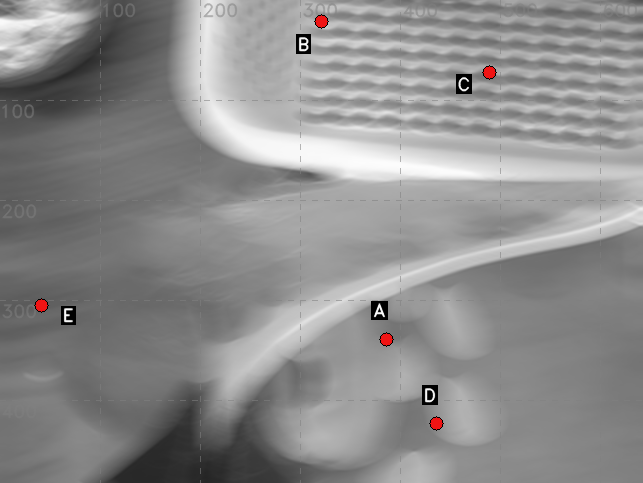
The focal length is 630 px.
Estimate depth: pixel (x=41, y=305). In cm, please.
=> 34.8
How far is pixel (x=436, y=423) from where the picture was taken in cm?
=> 33.7
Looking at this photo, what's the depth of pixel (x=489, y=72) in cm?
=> 35.7
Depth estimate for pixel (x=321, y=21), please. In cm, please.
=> 36.0
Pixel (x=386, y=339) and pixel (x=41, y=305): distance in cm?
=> 19.6
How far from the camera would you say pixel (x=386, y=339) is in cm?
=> 33.8
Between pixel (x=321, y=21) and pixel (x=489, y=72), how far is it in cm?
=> 9.5
